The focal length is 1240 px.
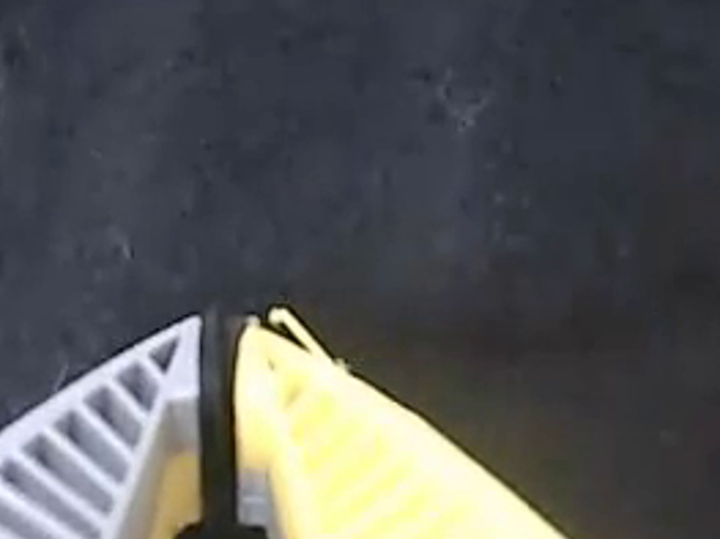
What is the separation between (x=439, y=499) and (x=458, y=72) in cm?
5.2

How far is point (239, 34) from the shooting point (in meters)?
0.133

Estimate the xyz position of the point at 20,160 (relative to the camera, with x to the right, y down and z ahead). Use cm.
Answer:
(-3.6, -1.2, 13.1)

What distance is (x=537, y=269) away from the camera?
13.6cm

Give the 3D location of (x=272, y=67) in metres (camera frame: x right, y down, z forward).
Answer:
(-0.009, -0.022, 0.134)

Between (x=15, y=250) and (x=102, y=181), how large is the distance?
1.2cm

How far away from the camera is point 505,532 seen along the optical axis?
0.320 ft

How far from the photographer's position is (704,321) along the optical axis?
0.451ft

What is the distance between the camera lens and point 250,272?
0.437 ft

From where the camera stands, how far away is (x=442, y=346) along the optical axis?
0.444 ft

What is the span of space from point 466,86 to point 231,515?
0.170ft

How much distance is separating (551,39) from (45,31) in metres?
0.055

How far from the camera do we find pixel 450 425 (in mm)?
136

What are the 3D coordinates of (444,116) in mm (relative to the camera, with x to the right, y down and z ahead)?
(9, -17, 135)

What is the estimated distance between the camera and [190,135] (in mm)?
133

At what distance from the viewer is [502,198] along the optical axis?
0.445 feet

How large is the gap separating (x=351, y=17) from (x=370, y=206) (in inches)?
0.82
